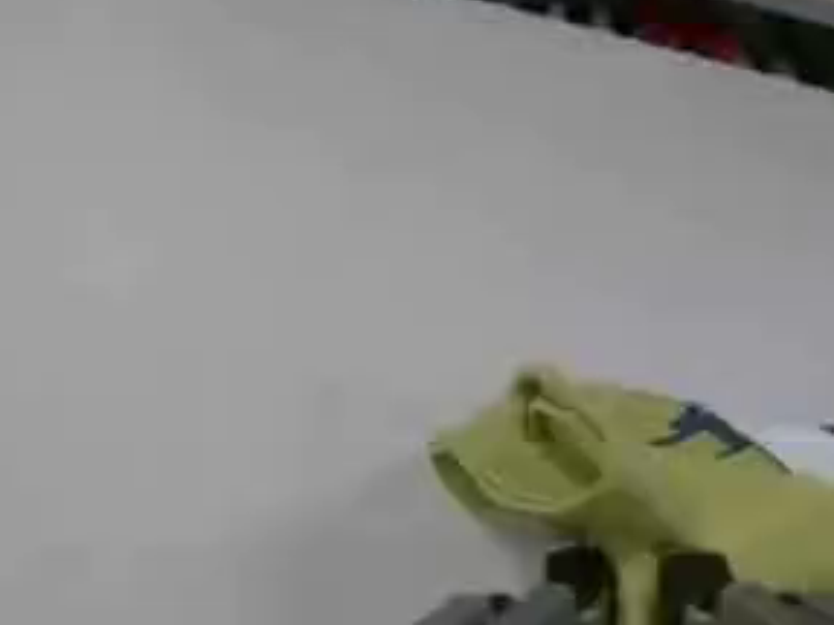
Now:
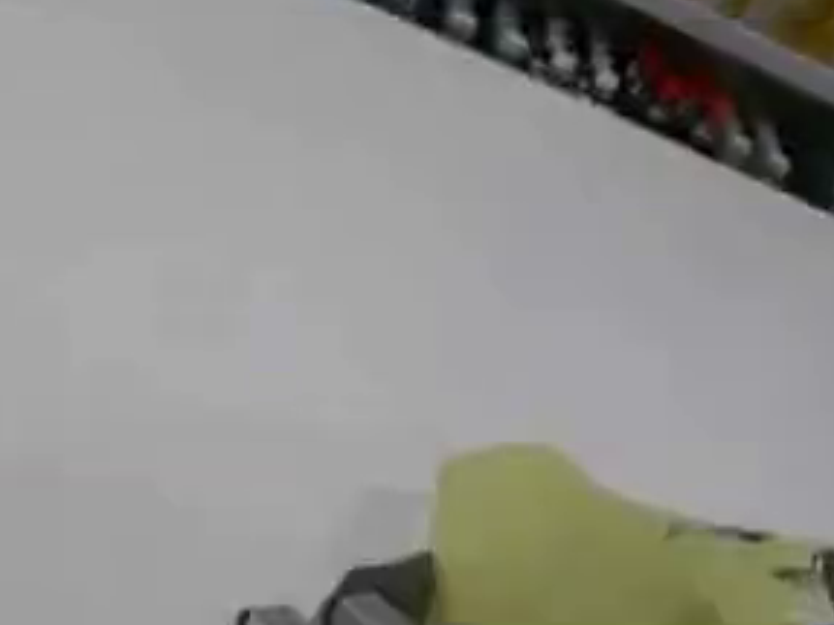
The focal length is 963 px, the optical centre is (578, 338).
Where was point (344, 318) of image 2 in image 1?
[248, 163]
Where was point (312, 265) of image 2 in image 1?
[222, 130]
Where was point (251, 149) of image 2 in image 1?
[173, 58]
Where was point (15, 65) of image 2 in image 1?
out of view
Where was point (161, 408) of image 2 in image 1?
[64, 221]
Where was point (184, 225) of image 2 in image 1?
[102, 108]
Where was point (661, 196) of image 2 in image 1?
[593, 73]
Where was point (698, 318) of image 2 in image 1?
[620, 155]
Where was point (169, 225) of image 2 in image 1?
[89, 108]
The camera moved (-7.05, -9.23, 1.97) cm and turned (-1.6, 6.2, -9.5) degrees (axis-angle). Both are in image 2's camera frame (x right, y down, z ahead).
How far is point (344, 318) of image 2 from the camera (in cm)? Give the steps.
Match in image 1: (248, 163)
Lens distortion: small
With the camera's turn undone = (248, 163) rotated by (1.6, -6.2, 9.5) degrees = (163, 63)
Shift in y = 63 - 318 = -255 px
Pixels from centre = 63 - 338 = -275 px
Depth = (focal length * move down - pixels from centre * move ahead) / shift = (963 * (-9.23) - (-275) * 1.97) / (-255) = (-8888.49 - (-541.75)) / (-255) = -8346.74 / (-255) = 32.7 cm
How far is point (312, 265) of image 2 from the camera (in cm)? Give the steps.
Match in image 1: (222, 130)
Lens distortion: small
With the camera's turn undone = (222, 130) rotated by (1.6, -6.2, 9.5) degrees = (140, 24)
Shift in y = 24 - 265 = -241 px
Pixels from centre = 24 - 338 = -314 px
Depth = (focal length * move down - pixels from centre * move ahead) / shift = (963 * (-9.23) - (-314) * 1.97) / (-241) = (-8888.49 - (-618.58)) / (-241) = -8269.91 / (-241) = 34.3 cm
